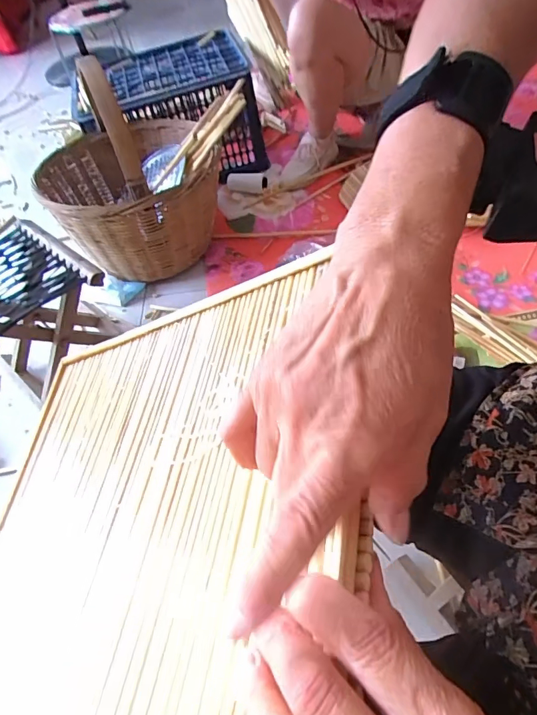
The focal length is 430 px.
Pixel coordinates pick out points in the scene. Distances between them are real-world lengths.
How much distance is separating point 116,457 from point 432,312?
0.998 ft

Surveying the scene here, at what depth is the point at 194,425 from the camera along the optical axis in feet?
1.064

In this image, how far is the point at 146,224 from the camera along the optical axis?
854 mm

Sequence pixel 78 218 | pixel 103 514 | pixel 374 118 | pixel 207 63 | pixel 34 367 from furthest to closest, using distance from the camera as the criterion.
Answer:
pixel 374 118
pixel 207 63
pixel 34 367
pixel 78 218
pixel 103 514

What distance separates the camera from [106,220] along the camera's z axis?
82.8 cm

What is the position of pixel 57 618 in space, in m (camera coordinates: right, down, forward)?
(-0.150, 0.186, 0.308)

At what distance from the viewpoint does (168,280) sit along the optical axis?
1012 millimetres

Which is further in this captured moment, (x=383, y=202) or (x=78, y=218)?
(x=78, y=218)

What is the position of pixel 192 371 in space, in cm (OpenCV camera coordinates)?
(-6.6, 1.2, 37.6)

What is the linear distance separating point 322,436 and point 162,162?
103.8 cm

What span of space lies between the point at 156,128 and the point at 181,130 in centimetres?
5.8

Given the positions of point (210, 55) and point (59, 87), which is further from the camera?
point (59, 87)

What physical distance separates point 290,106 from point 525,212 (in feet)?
4.290

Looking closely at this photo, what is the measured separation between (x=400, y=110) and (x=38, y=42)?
2.077 meters

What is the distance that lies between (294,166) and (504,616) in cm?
114.5

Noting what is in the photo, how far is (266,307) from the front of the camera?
0.356 metres

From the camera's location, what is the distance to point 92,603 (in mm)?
290

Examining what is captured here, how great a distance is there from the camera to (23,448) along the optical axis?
0.817 meters

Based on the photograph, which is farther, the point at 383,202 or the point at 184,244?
the point at 184,244

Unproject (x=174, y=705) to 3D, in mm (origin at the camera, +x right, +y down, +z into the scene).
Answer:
(-44, 164, 204)

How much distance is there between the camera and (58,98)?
165.9 cm

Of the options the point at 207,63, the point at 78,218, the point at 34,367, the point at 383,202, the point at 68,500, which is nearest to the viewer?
the point at 383,202

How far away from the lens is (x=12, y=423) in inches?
33.23
